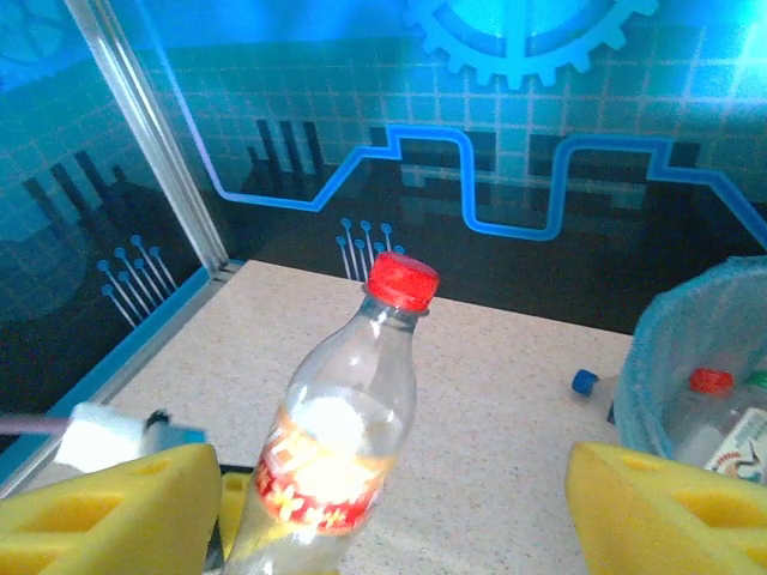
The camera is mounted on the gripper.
Input: If this photo were printed and then turned round through a full circle, which side would the red cap at pixel [710, 381] be on, right or left?
Output: Right.
Input: Suppose two copies of the bin at pixel [671, 347] slid sideways at the same speed in opposite directions. Which way, right or left, is the one that exits the photo last going?
Output: Left.
